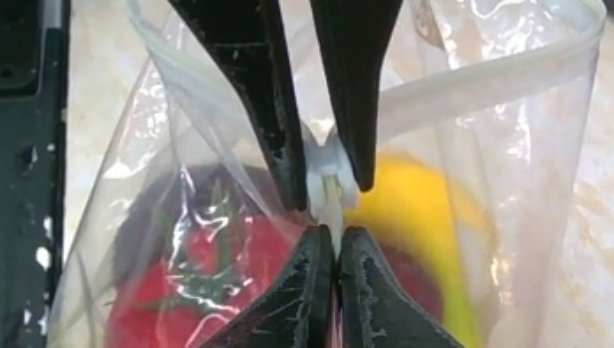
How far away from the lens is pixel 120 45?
1.495 ft

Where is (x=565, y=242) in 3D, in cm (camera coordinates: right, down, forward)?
(14.2, 3.8, 41.1)

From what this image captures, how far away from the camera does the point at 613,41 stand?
1.599 feet

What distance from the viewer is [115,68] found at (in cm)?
44.7

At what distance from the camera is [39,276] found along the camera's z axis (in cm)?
38.1

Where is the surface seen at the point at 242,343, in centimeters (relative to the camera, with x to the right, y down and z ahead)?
(-0.7, 2.0, 9.2)

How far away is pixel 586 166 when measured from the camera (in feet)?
1.43

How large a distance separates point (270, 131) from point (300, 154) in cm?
1.1

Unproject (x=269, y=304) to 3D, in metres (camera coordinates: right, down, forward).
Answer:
(-0.005, 0.018, 0.106)

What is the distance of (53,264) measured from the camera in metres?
0.39

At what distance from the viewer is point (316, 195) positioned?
151 mm

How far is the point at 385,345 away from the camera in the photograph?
0.297ft

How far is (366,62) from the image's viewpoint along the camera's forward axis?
0.12 m
